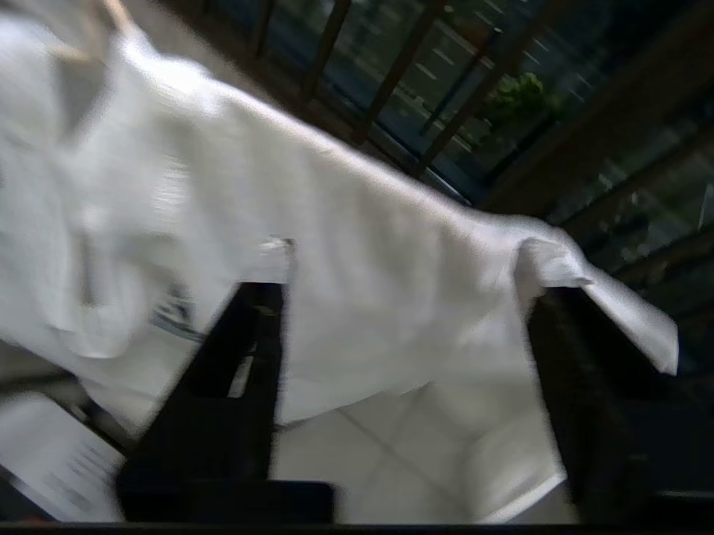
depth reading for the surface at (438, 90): 815 mm.
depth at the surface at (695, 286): 783 mm.
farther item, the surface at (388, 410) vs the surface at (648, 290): The surface at (388, 410).
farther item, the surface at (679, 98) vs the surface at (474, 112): The surface at (474, 112).
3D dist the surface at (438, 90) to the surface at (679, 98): 354 mm.
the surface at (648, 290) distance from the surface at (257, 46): 849 mm.
